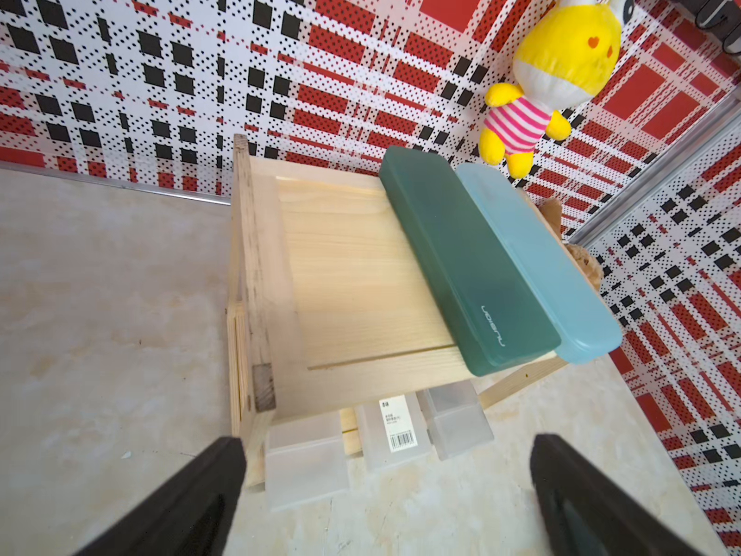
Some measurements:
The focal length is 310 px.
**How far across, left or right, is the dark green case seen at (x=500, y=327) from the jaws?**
About 0.074 m right, I think.

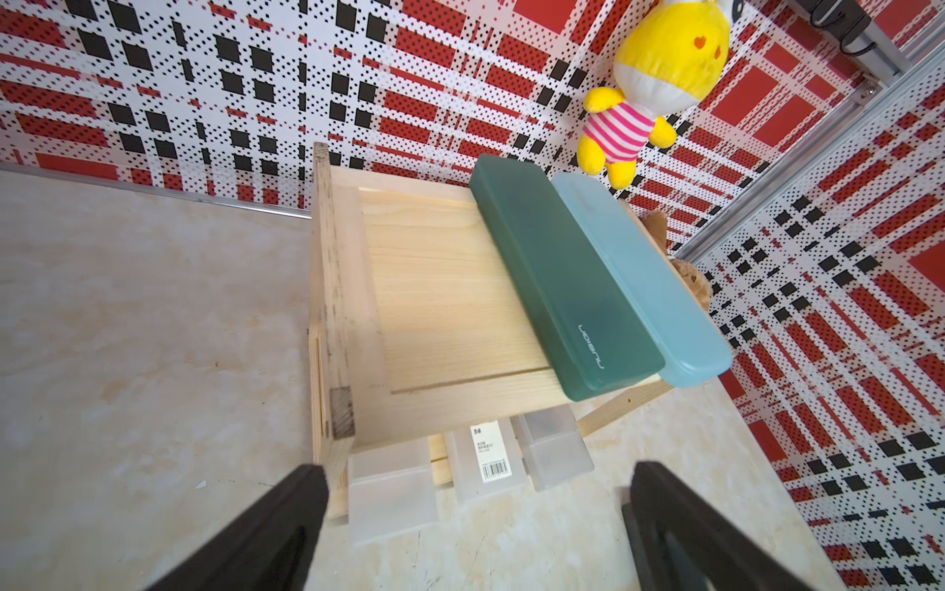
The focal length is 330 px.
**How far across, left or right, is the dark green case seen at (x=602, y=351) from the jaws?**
About 0.075 m right, I think.

